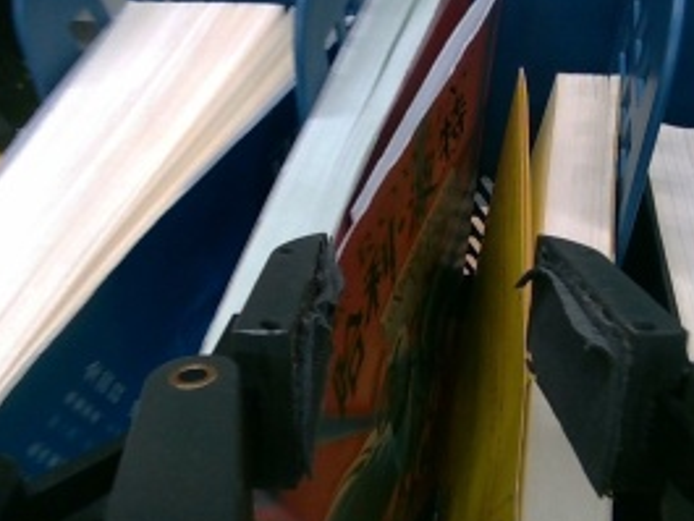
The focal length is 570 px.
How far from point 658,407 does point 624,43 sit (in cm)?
14.1

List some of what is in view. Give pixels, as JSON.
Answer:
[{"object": "blue plastic rack", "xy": [645, 48]}]

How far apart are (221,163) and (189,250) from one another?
0.080 feet

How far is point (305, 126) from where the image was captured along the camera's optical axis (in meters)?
0.147

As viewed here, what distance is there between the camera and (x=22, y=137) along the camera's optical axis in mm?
158

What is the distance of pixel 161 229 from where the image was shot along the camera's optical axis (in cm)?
13.6

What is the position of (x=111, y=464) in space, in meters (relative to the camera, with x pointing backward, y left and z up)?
(-0.067, 0.027, -0.023)

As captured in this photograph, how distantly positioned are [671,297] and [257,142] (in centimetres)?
11.4

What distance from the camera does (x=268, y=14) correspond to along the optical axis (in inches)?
6.98

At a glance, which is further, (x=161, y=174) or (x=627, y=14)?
(x=627, y=14)

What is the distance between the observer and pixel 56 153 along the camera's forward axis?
151 millimetres

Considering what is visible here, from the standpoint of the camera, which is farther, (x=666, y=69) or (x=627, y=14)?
(x=627, y=14)

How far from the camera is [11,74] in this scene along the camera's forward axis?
143.6 cm

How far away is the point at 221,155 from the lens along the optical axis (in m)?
0.143

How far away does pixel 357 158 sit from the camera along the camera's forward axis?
138mm

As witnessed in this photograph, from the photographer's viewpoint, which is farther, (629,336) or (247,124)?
(247,124)

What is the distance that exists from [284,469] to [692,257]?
0.126m

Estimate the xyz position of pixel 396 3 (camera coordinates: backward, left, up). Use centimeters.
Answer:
(-17.4, -1.6, 8.0)
